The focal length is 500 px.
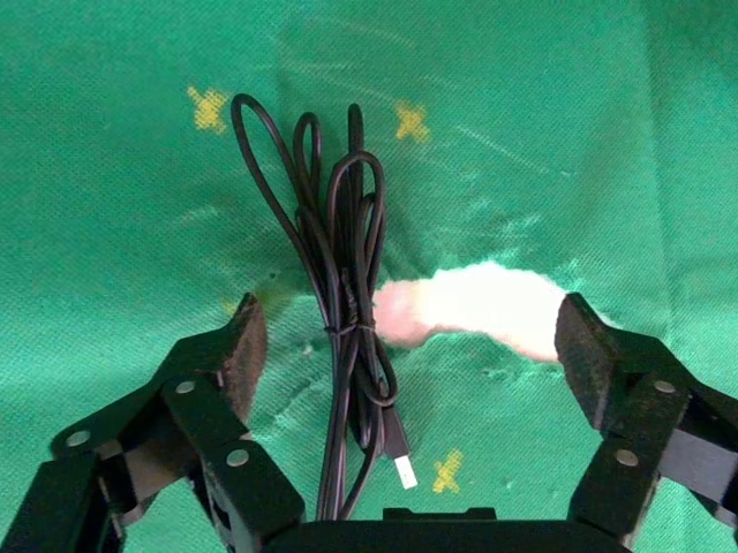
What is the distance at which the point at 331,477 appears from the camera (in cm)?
16.2

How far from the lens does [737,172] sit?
0.646 ft

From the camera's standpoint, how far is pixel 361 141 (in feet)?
0.554

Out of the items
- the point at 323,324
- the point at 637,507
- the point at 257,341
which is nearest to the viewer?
the point at 637,507

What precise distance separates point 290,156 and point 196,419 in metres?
0.099

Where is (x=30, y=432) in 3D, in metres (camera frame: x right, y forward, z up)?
(-0.108, 0.160, -0.050)

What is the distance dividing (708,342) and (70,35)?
0.834 ft

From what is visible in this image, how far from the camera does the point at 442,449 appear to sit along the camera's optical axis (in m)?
0.181

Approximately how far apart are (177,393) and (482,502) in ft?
0.426

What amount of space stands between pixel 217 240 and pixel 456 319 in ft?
0.285

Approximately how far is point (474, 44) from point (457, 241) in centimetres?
7.0

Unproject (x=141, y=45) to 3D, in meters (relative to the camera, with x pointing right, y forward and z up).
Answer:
(-0.073, 0.162, 0.074)

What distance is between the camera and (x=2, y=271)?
0.517 ft

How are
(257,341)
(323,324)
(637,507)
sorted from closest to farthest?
(637,507)
(257,341)
(323,324)

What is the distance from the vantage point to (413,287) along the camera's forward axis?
17.8cm

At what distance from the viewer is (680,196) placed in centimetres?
19.3

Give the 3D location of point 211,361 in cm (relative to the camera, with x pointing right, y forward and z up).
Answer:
(-3.6, 11.5, -1.9)

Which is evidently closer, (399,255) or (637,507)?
(637,507)

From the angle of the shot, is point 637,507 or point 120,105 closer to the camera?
point 637,507

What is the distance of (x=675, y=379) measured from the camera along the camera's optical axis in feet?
0.341

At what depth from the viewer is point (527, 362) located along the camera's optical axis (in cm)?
18.5

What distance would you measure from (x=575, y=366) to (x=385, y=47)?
0.122 meters
